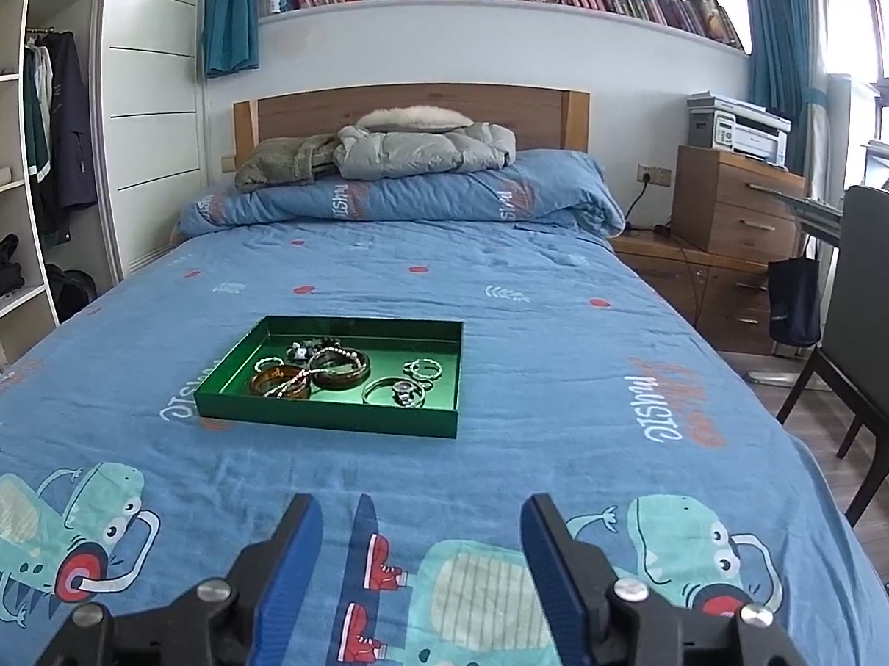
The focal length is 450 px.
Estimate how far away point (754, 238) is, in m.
1.403
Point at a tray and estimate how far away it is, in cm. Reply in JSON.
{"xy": [326, 415], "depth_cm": 45.9}
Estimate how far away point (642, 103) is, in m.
1.534
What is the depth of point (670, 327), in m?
0.728
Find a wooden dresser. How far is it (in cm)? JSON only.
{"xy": [738, 213], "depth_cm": 136.9}
